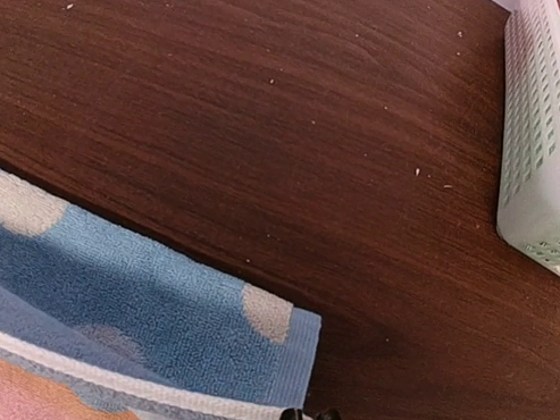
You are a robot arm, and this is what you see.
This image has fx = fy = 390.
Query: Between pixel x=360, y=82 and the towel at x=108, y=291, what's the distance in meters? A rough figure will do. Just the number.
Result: 0.20
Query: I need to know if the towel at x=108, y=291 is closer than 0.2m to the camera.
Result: yep
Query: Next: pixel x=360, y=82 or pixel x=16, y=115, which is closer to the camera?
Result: pixel x=16, y=115
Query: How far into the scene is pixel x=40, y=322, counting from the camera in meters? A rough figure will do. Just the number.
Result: 0.14
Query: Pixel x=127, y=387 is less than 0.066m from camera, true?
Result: nope
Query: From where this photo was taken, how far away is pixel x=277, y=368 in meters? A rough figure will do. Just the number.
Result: 0.16
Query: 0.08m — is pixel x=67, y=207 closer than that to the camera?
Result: nope
